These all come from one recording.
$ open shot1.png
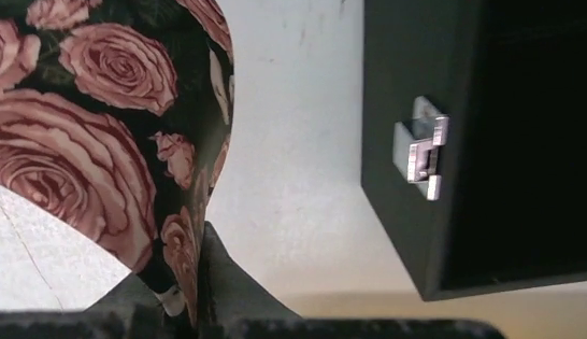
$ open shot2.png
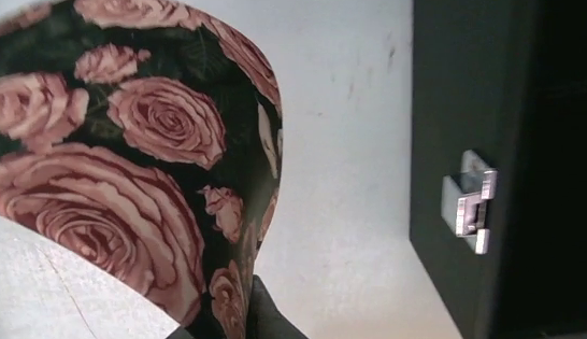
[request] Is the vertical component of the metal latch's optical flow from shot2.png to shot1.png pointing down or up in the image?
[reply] Up.
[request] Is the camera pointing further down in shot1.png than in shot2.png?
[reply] Yes.
